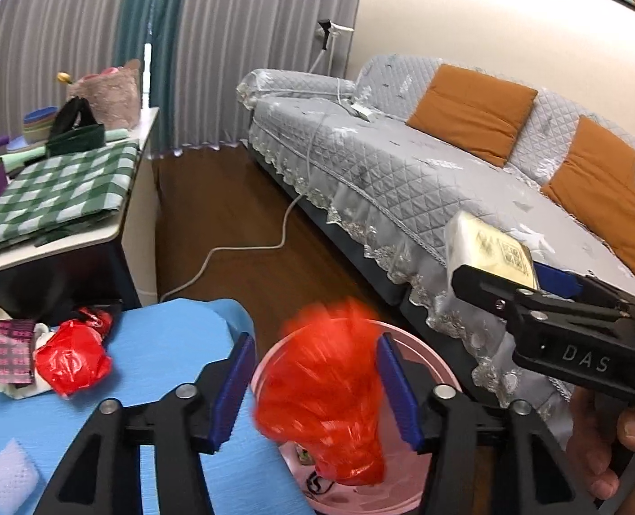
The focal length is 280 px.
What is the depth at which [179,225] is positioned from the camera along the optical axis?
3.140 ft

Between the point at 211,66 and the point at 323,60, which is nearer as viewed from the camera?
the point at 211,66

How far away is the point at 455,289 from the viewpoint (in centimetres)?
13.5

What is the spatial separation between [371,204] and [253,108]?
109.2 centimetres

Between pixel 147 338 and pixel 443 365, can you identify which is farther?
pixel 443 365

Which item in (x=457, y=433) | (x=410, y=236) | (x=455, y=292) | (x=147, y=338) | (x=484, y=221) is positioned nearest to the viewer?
(x=457, y=433)

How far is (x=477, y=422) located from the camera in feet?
0.207

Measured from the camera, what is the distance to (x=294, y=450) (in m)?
0.406

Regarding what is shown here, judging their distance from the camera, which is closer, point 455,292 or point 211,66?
point 455,292

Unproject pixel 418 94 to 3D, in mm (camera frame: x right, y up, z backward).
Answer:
(521, 853, -1190)

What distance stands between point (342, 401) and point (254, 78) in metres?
1.645

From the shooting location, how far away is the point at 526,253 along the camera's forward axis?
15.8cm

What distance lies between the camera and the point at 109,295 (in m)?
0.235

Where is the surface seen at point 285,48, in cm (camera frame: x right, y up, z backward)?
(-23.8, 158.9, -165.1)

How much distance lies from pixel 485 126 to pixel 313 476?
46.54 inches

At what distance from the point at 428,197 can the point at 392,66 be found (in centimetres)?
130.8

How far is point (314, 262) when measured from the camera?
0.887 metres

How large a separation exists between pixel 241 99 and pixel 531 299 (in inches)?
67.44

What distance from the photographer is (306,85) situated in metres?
1.420

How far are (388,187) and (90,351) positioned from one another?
2.035 ft

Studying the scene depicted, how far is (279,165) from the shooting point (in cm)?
114.1

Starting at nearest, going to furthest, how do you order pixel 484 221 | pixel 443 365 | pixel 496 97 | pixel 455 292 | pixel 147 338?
pixel 455 292 → pixel 147 338 → pixel 443 365 → pixel 484 221 → pixel 496 97

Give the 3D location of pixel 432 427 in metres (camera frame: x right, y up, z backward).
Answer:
(0.033, -0.049, -0.064)
